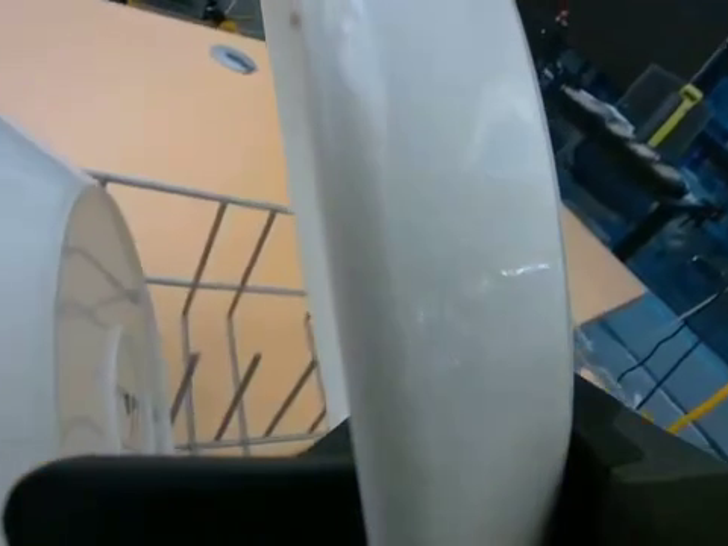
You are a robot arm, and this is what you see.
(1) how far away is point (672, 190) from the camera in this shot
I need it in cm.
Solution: Its depth is about 140.1 cm.
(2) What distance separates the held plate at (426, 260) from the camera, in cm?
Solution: It's about 5.6 cm away.
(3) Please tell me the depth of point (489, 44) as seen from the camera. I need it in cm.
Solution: 6.2 cm or so.
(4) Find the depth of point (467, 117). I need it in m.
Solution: About 0.059 m.
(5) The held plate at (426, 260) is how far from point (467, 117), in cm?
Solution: They're about 1.9 cm apart.
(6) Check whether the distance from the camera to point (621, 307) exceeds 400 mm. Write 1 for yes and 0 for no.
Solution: 1
